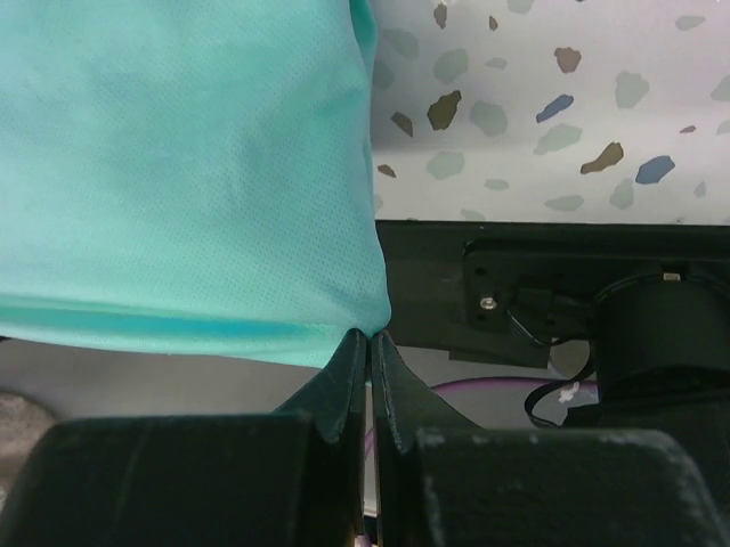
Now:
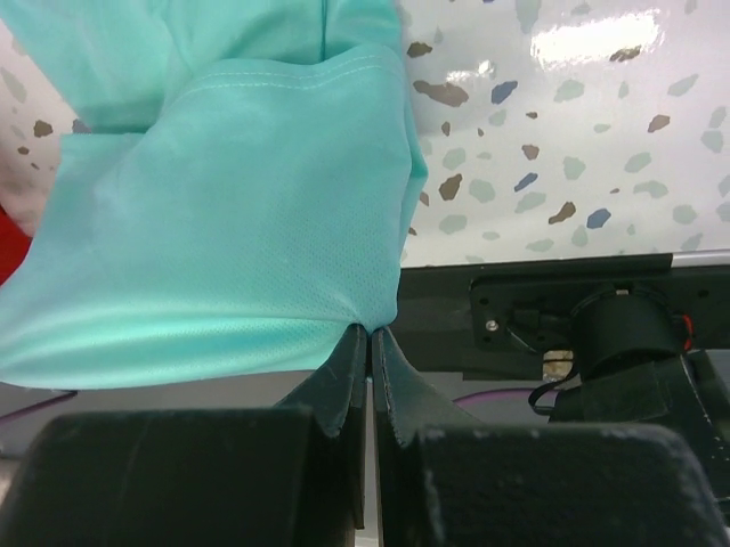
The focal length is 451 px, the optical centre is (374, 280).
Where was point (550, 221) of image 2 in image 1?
[583, 170]
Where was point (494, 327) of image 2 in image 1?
[491, 305]
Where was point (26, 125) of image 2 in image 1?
out of view
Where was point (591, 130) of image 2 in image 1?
[670, 26]
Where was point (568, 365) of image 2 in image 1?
[582, 353]
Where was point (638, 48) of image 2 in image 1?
out of view
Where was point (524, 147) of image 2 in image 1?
[558, 52]
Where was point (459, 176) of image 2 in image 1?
[456, 93]
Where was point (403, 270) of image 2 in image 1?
[378, 224]
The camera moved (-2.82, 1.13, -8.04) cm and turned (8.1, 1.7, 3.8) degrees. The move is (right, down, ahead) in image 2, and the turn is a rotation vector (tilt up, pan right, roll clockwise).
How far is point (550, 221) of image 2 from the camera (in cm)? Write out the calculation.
Match in image 1: (583, 170)
Lens distortion: small
With the camera's turn undone = (583, 170) rotated by (-8.1, -1.7, -3.8) degrees = (557, 224)
Disparity in x = 557 − 550 = 7 px, too small to triangulate
Depth by eye ≈ 29.3 cm
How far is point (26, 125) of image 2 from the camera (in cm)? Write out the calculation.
Match in image 1: out of view, so can't triangulate
Depth by eye ≈ 31.8 cm
